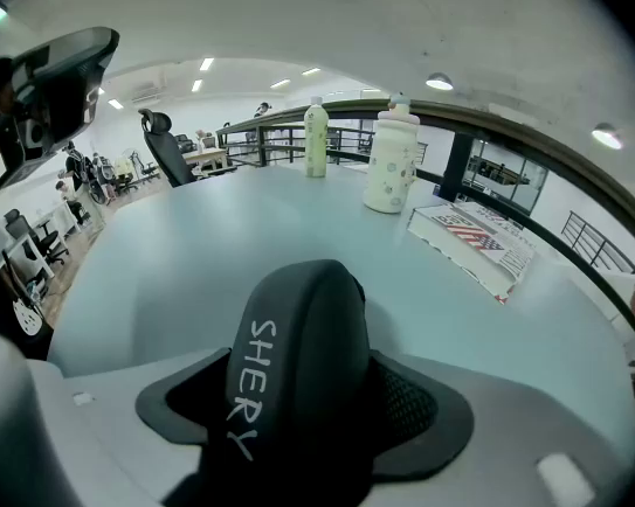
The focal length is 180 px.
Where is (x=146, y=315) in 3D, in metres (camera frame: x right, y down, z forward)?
(-0.161, 0.059, 0.118)

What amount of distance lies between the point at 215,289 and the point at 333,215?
8.35 inches

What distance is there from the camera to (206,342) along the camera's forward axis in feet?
0.361

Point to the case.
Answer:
(299, 334)

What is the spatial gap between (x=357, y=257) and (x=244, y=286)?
5.03 inches

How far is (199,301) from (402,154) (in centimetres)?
33.2

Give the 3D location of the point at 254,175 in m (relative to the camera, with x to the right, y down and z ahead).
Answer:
(-0.200, -0.256, 0.529)

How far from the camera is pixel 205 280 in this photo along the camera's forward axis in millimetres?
162

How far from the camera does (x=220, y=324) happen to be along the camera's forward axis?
12.5 centimetres

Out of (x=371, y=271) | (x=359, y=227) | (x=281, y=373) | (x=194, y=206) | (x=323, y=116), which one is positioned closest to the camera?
(x=281, y=373)

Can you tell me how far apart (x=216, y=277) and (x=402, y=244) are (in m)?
0.234

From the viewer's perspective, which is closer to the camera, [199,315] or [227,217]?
[199,315]

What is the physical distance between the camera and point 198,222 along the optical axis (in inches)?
10.55

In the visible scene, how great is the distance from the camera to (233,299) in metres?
0.146

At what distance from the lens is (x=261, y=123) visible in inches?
45.88

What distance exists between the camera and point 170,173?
2.367 feet

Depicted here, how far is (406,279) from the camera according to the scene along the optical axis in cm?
17.9

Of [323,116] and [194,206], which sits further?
[323,116]
